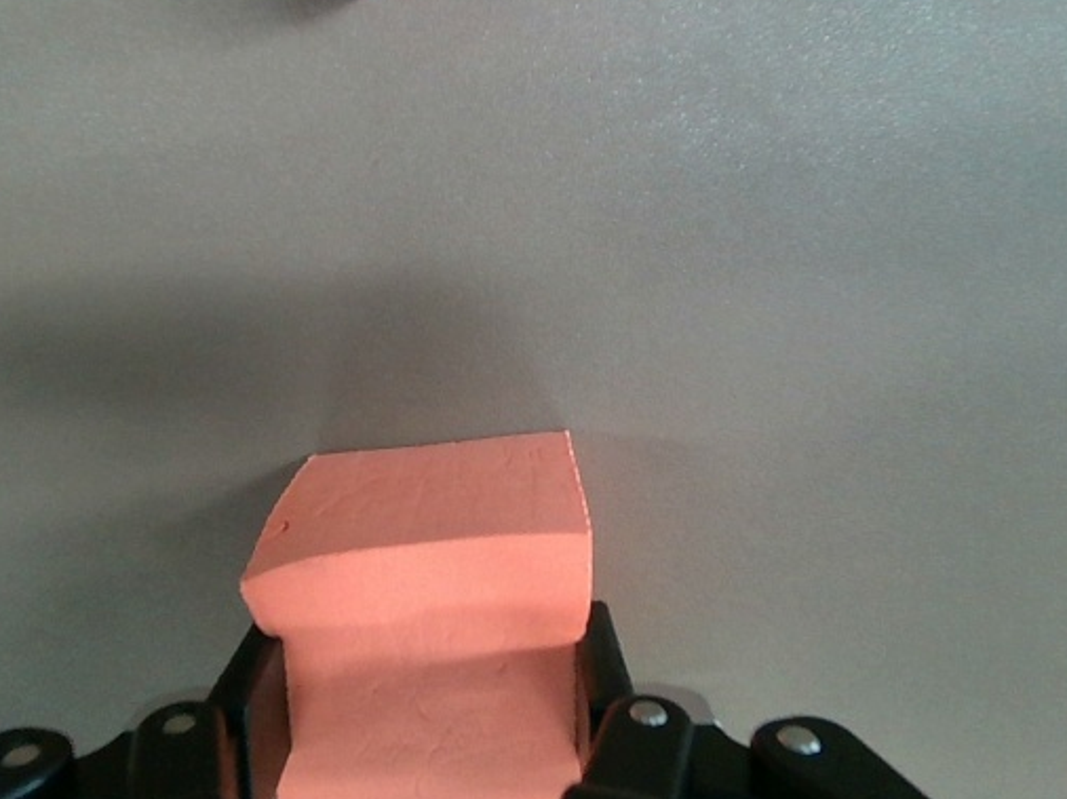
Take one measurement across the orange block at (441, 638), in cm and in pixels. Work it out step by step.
Physical size ≈ 5.0 cm
Endpoints: (281, 638), (578, 638)
Apparent size = 578 − 281 = 297 px
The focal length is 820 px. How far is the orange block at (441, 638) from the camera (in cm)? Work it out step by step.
Depth = focal length × physical size / apparent size = 820 × 5.0 / 297 = 13.8 cm
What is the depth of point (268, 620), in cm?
13.5
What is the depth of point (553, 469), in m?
0.17
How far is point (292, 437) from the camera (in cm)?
19.2
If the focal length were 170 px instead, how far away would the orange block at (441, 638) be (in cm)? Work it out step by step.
Depth = focal length × physical size / apparent size = 170 × 5.0 / 297 = 2.9 cm
